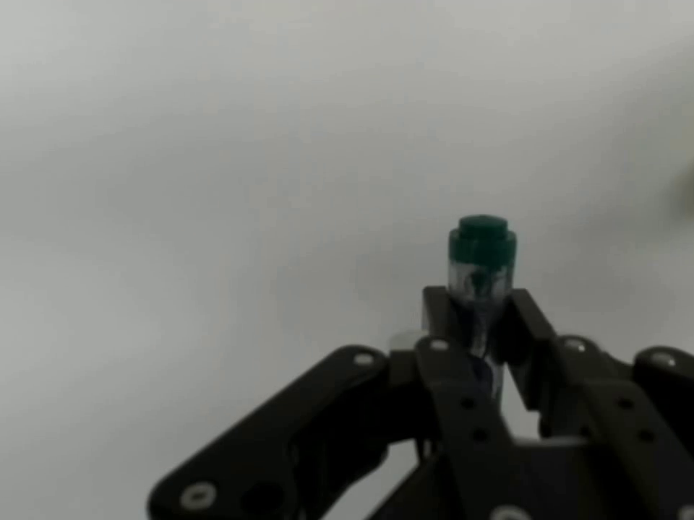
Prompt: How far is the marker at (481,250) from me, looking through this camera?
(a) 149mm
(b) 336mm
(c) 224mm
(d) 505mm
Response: (a)

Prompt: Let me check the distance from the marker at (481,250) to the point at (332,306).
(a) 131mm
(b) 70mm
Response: (a)

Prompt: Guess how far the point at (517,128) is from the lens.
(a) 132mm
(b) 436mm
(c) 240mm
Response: (c)

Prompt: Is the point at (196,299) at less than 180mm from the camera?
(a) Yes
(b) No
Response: (b)

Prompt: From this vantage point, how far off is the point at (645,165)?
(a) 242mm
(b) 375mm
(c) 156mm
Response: (a)

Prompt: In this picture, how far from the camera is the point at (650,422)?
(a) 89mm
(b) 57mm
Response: (a)

